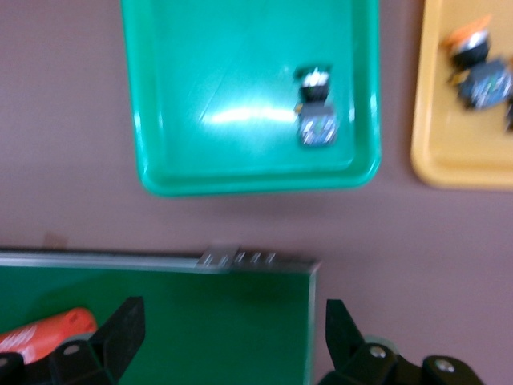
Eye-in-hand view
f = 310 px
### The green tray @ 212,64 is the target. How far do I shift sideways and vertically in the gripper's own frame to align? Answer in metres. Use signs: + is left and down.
(0.037, -0.178)

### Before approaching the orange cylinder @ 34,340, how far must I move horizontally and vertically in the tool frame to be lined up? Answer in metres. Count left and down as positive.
(0.193, 0.088)

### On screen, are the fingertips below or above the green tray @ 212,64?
below

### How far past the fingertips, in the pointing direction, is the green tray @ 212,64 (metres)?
0.191

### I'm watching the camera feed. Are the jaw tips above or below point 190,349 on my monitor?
above

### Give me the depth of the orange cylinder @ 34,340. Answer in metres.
0.282

